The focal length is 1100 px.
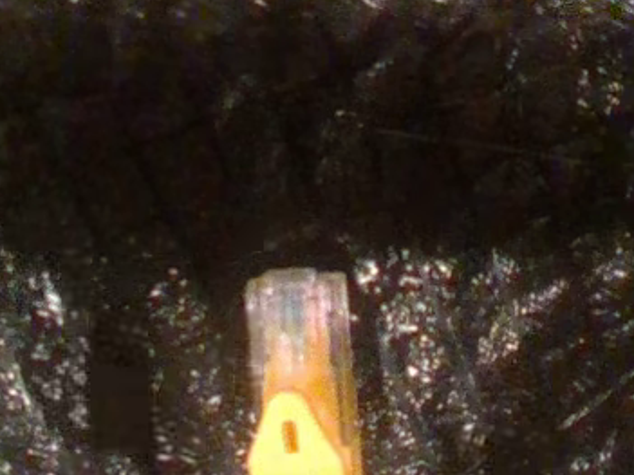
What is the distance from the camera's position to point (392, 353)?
14.0 centimetres

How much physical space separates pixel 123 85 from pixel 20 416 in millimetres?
46

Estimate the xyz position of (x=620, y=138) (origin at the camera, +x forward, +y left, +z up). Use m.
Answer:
(0.131, -0.036, 0.012)

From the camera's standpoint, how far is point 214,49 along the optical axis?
12.1 centimetres

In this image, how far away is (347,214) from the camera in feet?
0.43

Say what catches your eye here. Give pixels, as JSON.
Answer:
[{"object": "cable", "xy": [306, 445]}]

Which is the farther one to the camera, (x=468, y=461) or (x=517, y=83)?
(x=468, y=461)

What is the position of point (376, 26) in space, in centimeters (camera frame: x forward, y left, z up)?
(12.2, -0.7, 2.3)

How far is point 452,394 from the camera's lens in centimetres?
14.4

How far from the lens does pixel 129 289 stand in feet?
0.44

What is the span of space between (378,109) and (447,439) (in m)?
0.05

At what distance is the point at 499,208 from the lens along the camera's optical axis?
13.3 centimetres

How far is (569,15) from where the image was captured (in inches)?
4.87

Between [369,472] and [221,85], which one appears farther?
[369,472]

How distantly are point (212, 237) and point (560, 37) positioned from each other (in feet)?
0.15

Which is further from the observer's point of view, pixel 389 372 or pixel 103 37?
pixel 389 372

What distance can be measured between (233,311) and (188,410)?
1.6 centimetres

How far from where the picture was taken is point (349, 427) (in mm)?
135
